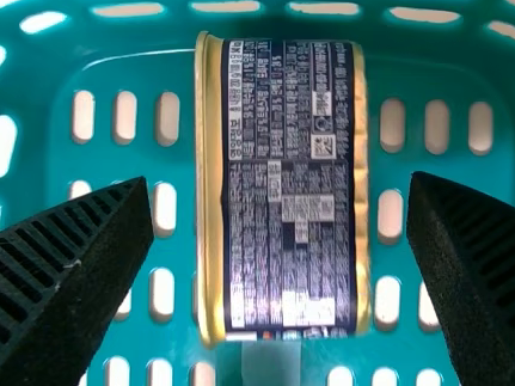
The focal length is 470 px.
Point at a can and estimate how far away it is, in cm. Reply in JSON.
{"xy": [282, 161], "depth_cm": 15.3}
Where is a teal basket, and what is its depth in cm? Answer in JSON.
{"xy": [463, 30], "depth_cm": 18.4}
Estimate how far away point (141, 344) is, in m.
0.196
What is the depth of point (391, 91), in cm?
19.9
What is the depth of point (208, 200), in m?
0.154
